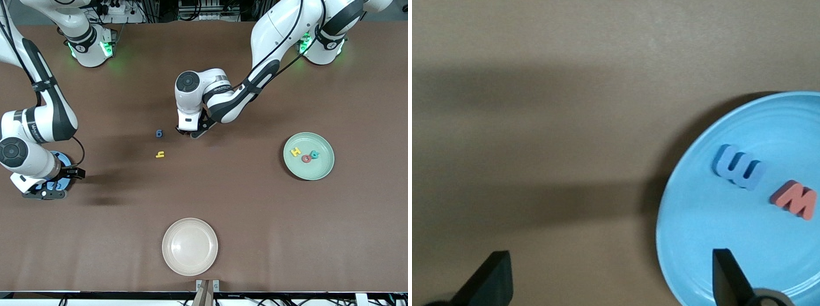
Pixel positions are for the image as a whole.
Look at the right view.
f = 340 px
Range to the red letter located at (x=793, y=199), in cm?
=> 26.1
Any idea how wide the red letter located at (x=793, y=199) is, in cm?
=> 2.2
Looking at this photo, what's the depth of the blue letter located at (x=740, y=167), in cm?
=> 25.3
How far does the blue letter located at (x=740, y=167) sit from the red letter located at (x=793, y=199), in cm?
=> 5.1
